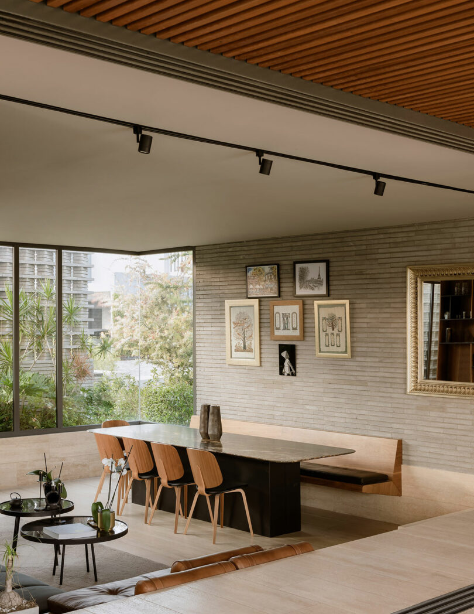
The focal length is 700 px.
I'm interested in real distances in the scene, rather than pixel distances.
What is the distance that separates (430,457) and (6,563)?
4536 mm

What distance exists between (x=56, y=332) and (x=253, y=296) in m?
2.78

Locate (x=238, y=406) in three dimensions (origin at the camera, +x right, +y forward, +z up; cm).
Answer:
(2, 877, -125)

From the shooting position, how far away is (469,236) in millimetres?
6656

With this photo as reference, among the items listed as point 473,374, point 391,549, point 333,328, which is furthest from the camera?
point 333,328

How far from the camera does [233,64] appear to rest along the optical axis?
2873 mm

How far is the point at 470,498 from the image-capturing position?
6500 mm

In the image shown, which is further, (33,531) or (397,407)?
(397,407)

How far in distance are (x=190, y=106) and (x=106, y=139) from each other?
80 cm

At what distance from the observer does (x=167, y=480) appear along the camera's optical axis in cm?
678

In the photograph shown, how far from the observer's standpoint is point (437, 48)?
9.23ft

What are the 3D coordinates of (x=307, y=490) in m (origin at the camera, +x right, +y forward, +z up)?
(0.80, 7.91, -2.07)

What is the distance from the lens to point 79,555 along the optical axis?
6062mm

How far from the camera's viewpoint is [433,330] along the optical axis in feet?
22.4

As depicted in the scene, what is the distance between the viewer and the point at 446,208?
20.3 feet

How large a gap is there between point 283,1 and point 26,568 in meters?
4.95

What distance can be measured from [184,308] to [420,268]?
12.6ft

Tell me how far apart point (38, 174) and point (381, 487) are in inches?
176

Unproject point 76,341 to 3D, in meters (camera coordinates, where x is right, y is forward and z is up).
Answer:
(-2.21, 9.63, -0.47)

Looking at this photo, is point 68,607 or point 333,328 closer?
point 68,607

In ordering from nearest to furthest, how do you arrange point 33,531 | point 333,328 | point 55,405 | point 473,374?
1. point 33,531
2. point 473,374
3. point 333,328
4. point 55,405

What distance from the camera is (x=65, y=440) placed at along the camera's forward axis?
9297mm

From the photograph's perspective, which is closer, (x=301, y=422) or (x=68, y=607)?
(x=68, y=607)
